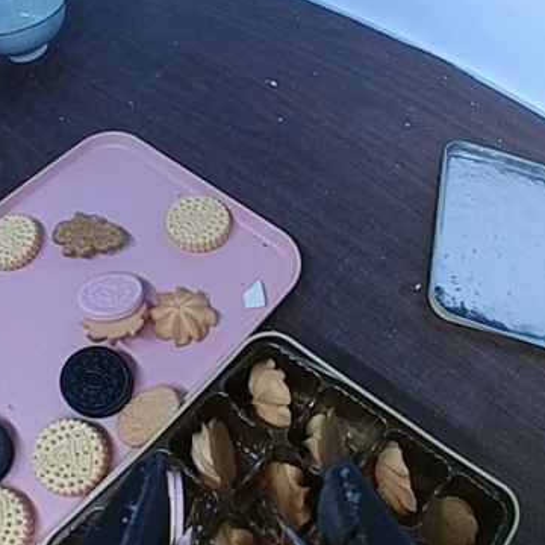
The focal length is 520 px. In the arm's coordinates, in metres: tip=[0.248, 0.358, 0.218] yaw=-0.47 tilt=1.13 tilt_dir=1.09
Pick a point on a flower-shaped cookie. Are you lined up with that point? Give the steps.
Flower-shaped cookie: pixel (183, 317)
Where the gripper would land if it went straight down: (240, 539)
Offset right in the picture ~ -0.035 m
Offset up in the picture ~ 0.144 m
Picture right, in the arm's axes = (cos(yaw), sin(yaw)) = (cos(-0.47), sin(-0.47)) = (0.892, -0.453)
Picture up, in the arm's axes = (-sin(yaw), cos(yaw)) = (0.453, 0.892)
Move = offset right * picture right + offset up * picture up = -0.035 * (0.892, -0.453) + 0.144 * (0.453, 0.892) = (0.034, 0.144) m
Target = tip + move = (0.248, 0.358) + (0.034, 0.144) = (0.282, 0.502) m
Distance to move = sqrt(0.034**2 + 0.144**2) = 0.148 m
Lined up (within 0.02 m)? 0.148 >= 0.02, so no
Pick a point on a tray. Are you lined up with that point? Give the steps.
Tray: pixel (18, 317)
Where the gripper would land if it went straight down: (240, 539)
Offset right in the picture ~ -0.153 m
Offset up in the picture ~ 0.143 m
Picture right, in the arm's axes = (cos(yaw), sin(yaw)) = (cos(-0.47), sin(-0.47)) = (0.892, -0.453)
Picture up, in the arm's axes = (-sin(yaw), cos(yaw)) = (0.453, 0.892)
Move = offset right * picture right + offset up * picture up = -0.153 * (0.892, -0.453) + 0.143 * (0.453, 0.892) = (-0.072, 0.197) m
Target = tip + move = (0.248, 0.358) + (-0.072, 0.197) = (0.176, 0.555) m
Distance to move = sqrt((-0.072)**2 + 0.197**2) = 0.210 m
Lined up (within 0.02 m)? 0.210 >= 0.02, so no
